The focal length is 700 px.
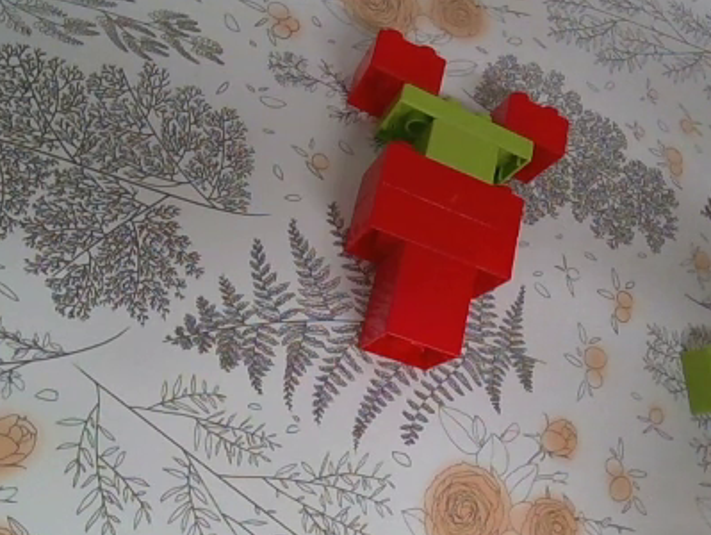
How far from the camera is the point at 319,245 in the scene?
0.962ft

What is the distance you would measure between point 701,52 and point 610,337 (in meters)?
0.20

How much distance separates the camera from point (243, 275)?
278 millimetres

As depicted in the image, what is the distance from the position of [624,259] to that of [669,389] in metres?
0.07

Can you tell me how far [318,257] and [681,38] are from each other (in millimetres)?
273

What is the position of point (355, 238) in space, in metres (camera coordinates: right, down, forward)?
(0.000, -0.011, 0.280)

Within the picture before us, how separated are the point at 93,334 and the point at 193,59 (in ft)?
0.40

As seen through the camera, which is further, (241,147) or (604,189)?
(604,189)

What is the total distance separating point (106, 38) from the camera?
29.0cm

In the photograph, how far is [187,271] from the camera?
27.2 cm

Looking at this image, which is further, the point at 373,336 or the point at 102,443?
the point at 373,336

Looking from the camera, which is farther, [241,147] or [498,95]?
[498,95]

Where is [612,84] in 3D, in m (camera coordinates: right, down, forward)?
(0.140, -0.099, 0.379)

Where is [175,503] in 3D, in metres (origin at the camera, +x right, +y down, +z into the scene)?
(-0.064, 0.084, 0.244)

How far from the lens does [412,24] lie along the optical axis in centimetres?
34.4

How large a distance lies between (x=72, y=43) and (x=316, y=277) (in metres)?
0.13

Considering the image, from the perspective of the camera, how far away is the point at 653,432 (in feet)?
1.05

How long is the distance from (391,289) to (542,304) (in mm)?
93

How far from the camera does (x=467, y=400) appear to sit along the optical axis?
0.963 feet

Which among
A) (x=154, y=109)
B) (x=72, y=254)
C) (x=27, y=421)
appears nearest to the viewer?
(x=27, y=421)

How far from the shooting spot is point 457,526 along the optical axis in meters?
0.28

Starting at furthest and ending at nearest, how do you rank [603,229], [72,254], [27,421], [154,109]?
[603,229]
[154,109]
[72,254]
[27,421]

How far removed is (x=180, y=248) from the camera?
274mm
